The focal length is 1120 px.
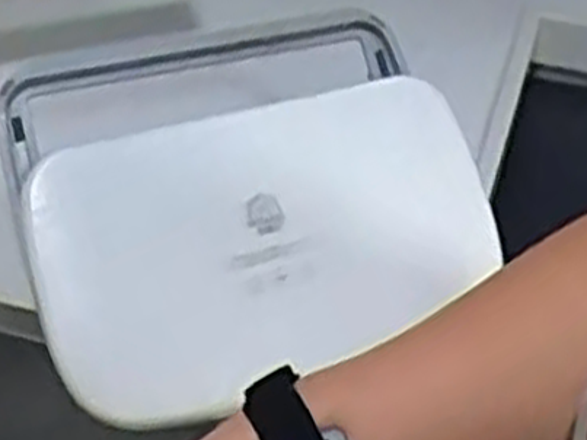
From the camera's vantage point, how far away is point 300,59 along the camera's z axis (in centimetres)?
71.1

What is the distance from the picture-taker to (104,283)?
1.889 ft

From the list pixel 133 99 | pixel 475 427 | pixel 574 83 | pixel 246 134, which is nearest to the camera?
pixel 475 427

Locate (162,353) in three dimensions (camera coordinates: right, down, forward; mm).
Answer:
(-68, 69, 588)

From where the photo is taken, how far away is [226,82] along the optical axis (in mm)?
698

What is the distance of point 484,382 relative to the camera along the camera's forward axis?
426mm

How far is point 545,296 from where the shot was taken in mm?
432

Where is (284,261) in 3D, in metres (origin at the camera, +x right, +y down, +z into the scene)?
(-0.005, 0.023, 0.615)

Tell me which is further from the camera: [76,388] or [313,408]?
[76,388]

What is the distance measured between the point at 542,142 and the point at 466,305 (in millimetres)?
480

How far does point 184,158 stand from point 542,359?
0.257 metres

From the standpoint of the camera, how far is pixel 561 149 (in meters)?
0.901

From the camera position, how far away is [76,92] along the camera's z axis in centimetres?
67.2

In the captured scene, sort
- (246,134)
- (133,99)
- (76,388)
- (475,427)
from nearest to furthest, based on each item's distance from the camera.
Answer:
(475,427) < (76,388) < (246,134) < (133,99)

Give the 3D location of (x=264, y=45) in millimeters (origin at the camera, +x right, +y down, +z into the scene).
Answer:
(-18, -107, 687)

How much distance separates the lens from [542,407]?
16.98 inches

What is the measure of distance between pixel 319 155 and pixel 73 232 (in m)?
0.142

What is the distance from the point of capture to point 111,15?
85.8 centimetres

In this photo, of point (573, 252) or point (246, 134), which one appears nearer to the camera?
point (573, 252)

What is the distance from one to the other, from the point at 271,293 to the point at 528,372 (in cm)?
21.0

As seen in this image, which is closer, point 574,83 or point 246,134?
point 246,134

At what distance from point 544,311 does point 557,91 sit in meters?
0.495

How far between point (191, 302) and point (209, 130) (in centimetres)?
9.8
